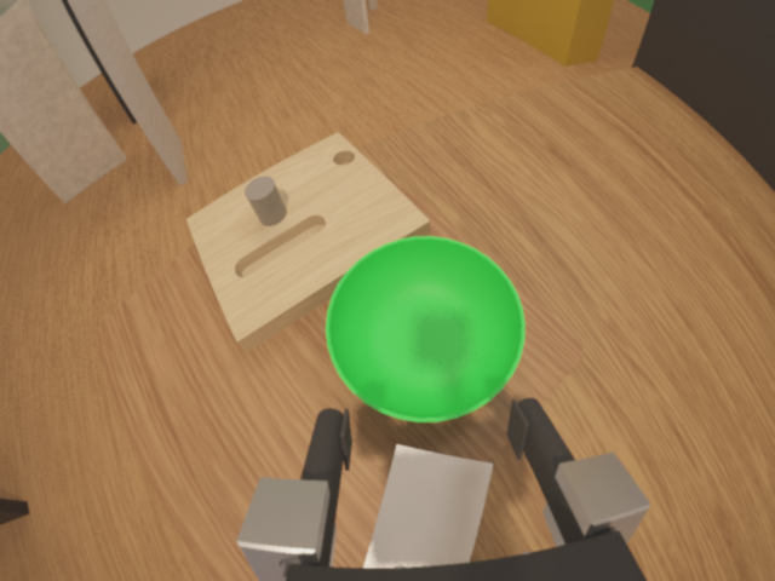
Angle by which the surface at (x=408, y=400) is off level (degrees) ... 43 deg
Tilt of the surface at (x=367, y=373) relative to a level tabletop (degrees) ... 44 deg
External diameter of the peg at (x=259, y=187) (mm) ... 32 millimetres
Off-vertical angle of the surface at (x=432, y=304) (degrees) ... 86 deg
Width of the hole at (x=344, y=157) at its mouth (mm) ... 26 millimetres
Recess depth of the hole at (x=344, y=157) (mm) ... 20 millimetres
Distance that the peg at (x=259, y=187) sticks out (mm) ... 43 millimetres
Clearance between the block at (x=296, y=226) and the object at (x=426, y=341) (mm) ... 13 millimetres
